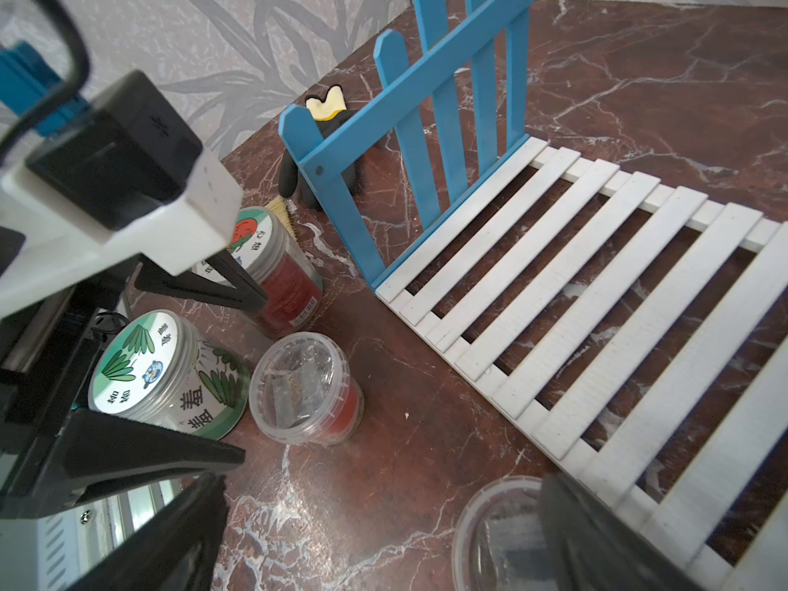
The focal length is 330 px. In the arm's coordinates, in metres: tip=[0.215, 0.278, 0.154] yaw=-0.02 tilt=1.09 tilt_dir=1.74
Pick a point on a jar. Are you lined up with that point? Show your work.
Jar: at (167, 380)
Going straight down, the gripper lands at: (459, 517)
Offset right in the image ≈ -0.183 m
Offset up in the image ≈ 0.073 m
Image right, in the arm's axes = (cos(yaw), sin(yaw)) = (cos(-0.02), sin(-0.02)) = (1.000, -0.020)
Image up, in the arm's axes = (-sin(yaw), cos(yaw)) = (0.020, 1.000)
Move = offset right × image right + offset up × image up = -0.183 × (1.000, -0.020) + 0.073 × (0.020, 1.000) = (-0.182, 0.077) m
Goal = tip + move = (0.215, 0.278) + (-0.182, 0.077) = (0.033, 0.355) m
Distance to move = √((-0.182)² + 0.077²) = 0.198 m
Lined up (within 0.02 m)? 0.198 ≥ 0.02, so no
